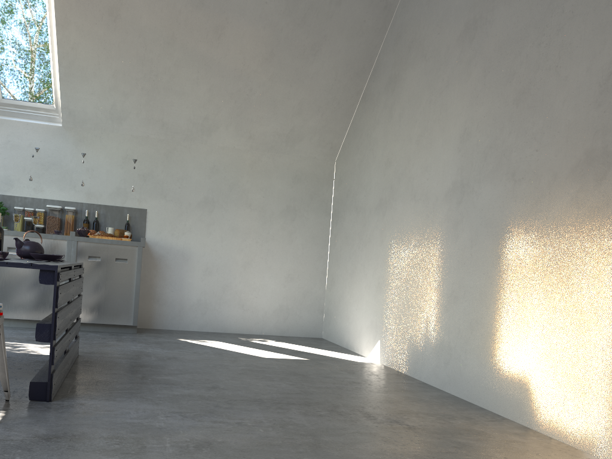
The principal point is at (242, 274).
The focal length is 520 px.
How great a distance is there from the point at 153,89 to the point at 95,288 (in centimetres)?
236

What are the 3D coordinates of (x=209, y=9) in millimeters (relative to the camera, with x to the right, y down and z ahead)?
(-298, -2710, 5349)

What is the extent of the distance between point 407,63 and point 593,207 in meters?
2.84

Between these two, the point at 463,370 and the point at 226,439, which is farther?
the point at 463,370

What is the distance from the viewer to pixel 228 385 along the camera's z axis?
3.81 m

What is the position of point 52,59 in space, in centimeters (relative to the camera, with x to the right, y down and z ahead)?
(-206, -236, 576)

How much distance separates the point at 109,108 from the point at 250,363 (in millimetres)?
3445

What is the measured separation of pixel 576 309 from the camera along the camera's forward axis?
3020 mm

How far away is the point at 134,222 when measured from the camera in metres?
6.42

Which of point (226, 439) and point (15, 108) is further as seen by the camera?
point (15, 108)

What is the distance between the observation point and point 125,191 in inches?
252

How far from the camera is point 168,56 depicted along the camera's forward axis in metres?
5.69

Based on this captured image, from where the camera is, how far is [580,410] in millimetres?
2947

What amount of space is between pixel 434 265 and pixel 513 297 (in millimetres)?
1007

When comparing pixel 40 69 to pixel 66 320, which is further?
pixel 40 69

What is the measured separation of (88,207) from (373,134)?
3.44 meters

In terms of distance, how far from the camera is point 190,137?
21.3ft

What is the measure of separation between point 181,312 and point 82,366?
2.60 m

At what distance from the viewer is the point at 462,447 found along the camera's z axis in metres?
2.81

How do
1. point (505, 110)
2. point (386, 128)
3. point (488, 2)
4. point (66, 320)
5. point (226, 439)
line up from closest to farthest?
point (226, 439)
point (66, 320)
point (505, 110)
point (488, 2)
point (386, 128)

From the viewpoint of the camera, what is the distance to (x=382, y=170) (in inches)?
219

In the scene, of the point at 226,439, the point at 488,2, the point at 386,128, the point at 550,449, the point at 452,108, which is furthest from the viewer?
the point at 386,128

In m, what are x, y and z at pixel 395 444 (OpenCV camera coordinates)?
(0.80, 0.90, 2.76)
